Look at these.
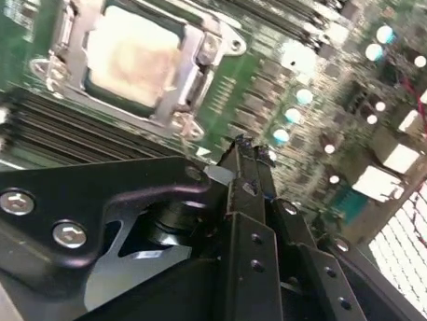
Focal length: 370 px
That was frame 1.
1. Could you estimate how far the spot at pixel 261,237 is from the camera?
Along the camera's viewing axis, the spot at pixel 261,237 is 3.6 inches out.
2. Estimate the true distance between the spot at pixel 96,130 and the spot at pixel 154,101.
A straight line from the spot at pixel 96,130 to the spot at pixel 154,101 would be 1.7 inches long.
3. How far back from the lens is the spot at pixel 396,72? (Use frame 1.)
From the lens, the spot at pixel 396,72 is about 7.8 inches away.
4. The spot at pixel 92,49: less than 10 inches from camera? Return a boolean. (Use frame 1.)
true
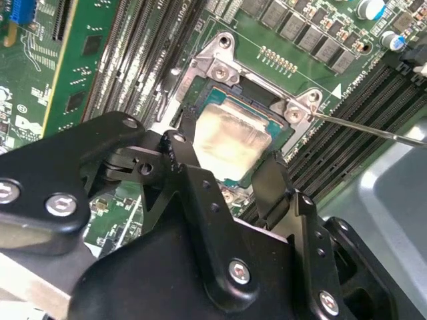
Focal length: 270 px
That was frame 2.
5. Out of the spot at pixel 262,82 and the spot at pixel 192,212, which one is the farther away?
In this photo, of the spot at pixel 262,82 and the spot at pixel 192,212, the more distant one is the spot at pixel 262,82.
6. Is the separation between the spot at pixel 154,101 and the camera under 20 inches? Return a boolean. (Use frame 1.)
true
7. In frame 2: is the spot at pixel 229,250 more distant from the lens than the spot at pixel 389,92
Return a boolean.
false
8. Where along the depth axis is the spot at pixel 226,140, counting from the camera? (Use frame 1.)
The camera depth at the spot at pixel 226,140 is 8.9 inches.
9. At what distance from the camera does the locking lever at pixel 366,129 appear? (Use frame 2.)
The locking lever at pixel 366,129 sits 5.8 inches from the camera.
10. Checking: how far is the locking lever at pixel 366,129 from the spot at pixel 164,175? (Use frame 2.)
The distance of the locking lever at pixel 366,129 from the spot at pixel 164,175 is about 4.5 inches.
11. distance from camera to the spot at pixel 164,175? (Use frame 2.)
The z-distance from the camera to the spot at pixel 164,175 is 4.2 inches.
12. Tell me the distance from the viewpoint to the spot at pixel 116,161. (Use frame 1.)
Relative to the camera, the spot at pixel 116,161 sits at a depth of 3.8 inches.
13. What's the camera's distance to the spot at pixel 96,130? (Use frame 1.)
Looking through the camera, the spot at pixel 96,130 is about 8.8 inches away.
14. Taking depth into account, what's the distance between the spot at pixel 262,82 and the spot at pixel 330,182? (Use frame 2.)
The distance of the spot at pixel 262,82 from the spot at pixel 330,182 is about 3.4 inches.
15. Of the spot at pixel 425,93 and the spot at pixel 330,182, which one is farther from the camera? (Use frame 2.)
Of the spot at pixel 330,182 and the spot at pixel 425,93, the more remote from the camera is the spot at pixel 330,182.
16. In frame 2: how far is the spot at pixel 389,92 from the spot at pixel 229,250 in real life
The spot at pixel 229,250 and the spot at pixel 389,92 sit about 5.1 inches from each other.
